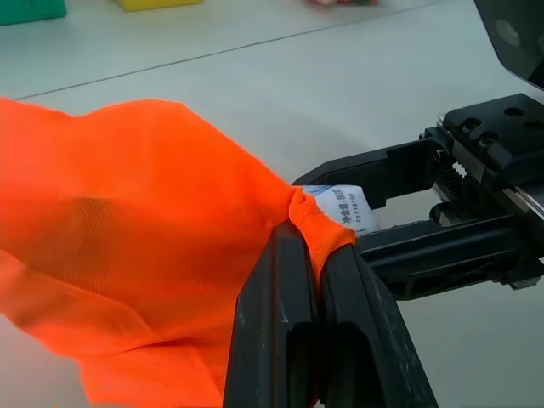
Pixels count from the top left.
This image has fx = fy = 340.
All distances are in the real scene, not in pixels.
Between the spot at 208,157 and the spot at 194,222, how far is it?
Best guess: 21 mm.
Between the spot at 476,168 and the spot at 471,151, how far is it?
Best guess: 6 mm.
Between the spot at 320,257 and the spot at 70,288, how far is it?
Best guess: 73 mm.
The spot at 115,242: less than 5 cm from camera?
nope
